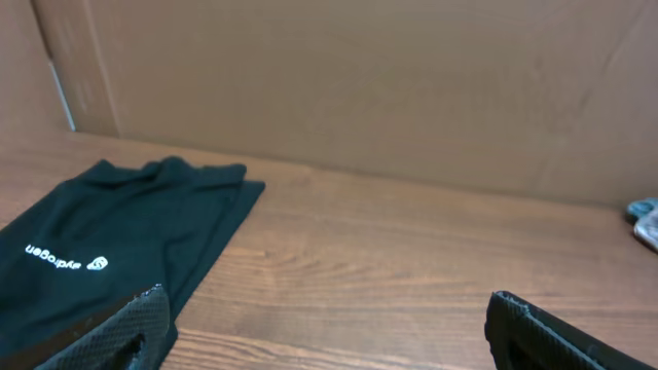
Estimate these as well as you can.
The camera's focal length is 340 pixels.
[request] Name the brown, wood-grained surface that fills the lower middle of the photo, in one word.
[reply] Table
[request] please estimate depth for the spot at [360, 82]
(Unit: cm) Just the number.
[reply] 54
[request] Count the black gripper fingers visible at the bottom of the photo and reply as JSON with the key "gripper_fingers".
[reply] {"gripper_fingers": 2}
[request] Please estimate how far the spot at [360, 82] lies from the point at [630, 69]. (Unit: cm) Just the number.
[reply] 41
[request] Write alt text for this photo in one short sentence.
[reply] A dark garment with white lettering lies on a wooden surface between two black gripper fingers.
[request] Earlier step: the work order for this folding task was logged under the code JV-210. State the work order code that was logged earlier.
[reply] JV-210
